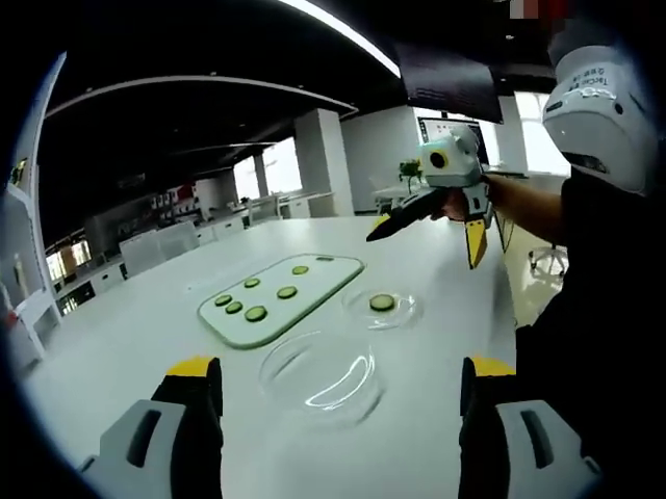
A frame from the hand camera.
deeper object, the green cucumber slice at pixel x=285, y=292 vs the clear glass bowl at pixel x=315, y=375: the green cucumber slice
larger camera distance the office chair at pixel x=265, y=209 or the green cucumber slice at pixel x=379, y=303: the office chair
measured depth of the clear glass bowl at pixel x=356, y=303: 30.5cm
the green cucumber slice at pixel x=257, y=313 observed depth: 28.9cm
